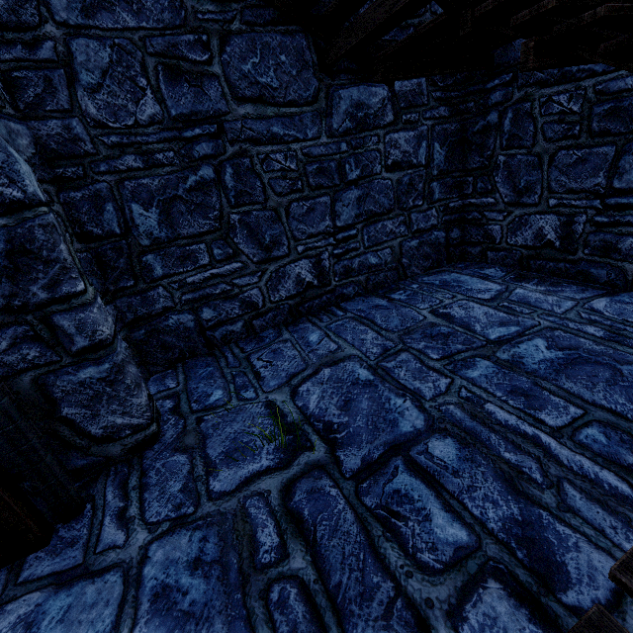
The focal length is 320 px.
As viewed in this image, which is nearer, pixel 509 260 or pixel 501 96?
pixel 501 96

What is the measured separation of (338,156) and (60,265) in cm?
373

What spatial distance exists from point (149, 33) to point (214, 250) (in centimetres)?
234

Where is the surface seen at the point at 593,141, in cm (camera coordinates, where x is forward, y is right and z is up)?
(391, 342, 215)

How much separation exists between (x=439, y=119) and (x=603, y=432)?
493 cm

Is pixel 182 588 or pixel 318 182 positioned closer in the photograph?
pixel 182 588

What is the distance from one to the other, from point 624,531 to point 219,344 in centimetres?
442

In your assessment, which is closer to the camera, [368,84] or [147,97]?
[147,97]

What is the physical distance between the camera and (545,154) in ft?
14.5

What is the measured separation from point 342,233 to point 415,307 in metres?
1.62

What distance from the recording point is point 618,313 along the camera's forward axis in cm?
370

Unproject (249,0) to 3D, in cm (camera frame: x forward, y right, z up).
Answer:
(362, -76, 361)

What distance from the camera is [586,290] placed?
4.31 metres

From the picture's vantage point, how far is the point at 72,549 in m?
2.30

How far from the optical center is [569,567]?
1.69 m

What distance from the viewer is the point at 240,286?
4.61 meters

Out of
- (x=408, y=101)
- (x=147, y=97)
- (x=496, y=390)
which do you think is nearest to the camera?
(x=496, y=390)

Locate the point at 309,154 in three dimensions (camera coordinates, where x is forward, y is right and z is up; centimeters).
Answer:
(443, -10, 227)

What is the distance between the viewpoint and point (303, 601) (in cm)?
177

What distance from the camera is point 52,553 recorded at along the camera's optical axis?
230 cm

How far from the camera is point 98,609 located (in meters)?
1.92

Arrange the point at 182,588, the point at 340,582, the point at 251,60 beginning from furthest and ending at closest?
1. the point at 251,60
2. the point at 182,588
3. the point at 340,582

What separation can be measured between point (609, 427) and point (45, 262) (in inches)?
172
